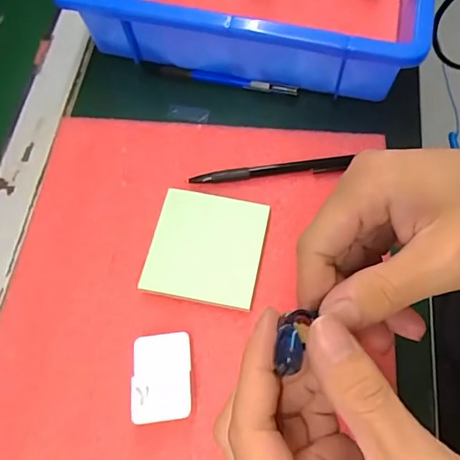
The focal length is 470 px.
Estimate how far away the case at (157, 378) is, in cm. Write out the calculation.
Edge pixels: (161, 334), (161, 422)
Physical size parallel to the image plane ≈ 5.5 cm
Size in pixels = 422 - 334 = 88 px
Depth = focal length × physical size / size in pixels = 470 × 5.5 / 88 = 29.4 cm
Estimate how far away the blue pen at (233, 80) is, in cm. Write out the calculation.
Edge pixels: (153, 68), (298, 92)
Physical size parallel to the image plane ≈ 12.8 cm
Size in pixels = √((298 - 153)² + (92 - 68)²) = 147 px
Depth = focal length × physical size / size in pixels = 470 × 12.8 / 147 = 40.9 cm
